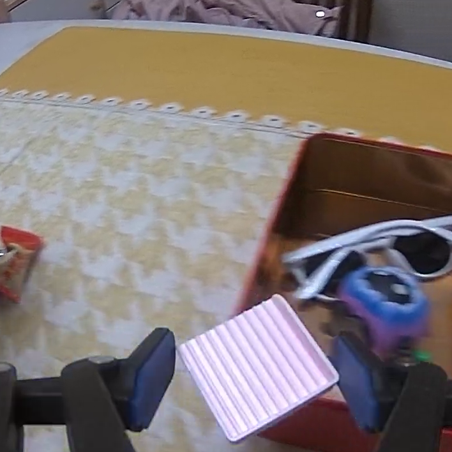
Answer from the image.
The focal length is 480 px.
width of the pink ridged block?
0.039 meters.
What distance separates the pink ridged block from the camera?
0.144 meters.
